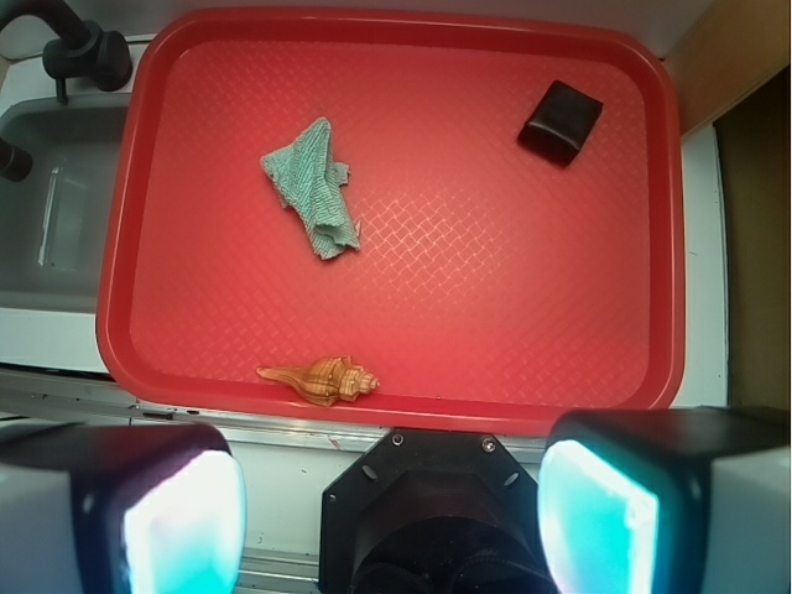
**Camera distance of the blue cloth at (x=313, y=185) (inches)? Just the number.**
10.8

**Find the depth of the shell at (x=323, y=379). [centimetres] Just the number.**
27.3

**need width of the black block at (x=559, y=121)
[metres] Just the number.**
0.042

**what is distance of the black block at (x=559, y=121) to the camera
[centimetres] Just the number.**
28.4

